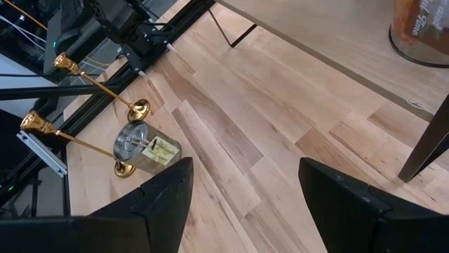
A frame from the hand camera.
the silver tin can at (147, 150) camera depth - 35.7 cm
forward gap from the jaw tips along the approach axis to the paper tag at (164, 152) - 24.0 cm
end effector lateral offset to the silver tin can at (147, 150) - 13.9 cm left
